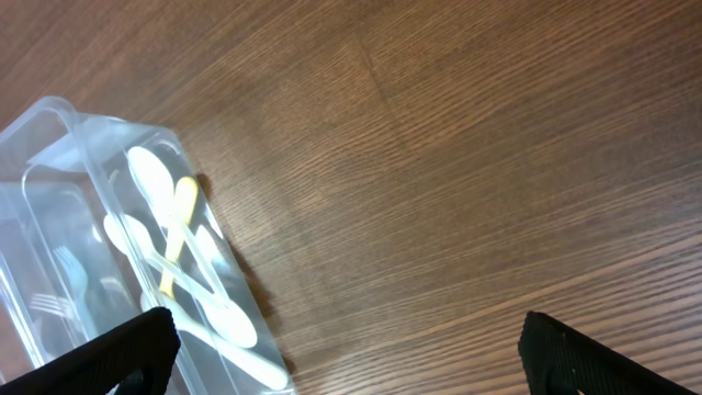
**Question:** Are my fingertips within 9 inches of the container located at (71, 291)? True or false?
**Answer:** false

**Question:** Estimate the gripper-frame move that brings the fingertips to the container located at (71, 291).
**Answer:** left by 12.0 inches, down by 7.2 inches and forward by 9.2 inches

